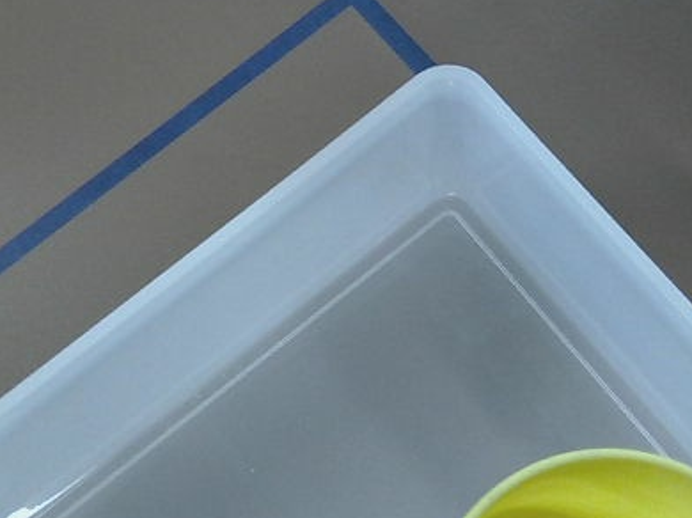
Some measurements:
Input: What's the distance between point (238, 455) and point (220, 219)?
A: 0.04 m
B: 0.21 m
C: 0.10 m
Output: C
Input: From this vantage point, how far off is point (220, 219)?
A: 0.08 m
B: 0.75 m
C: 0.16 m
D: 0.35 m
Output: D
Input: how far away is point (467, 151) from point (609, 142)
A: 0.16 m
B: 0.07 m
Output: B
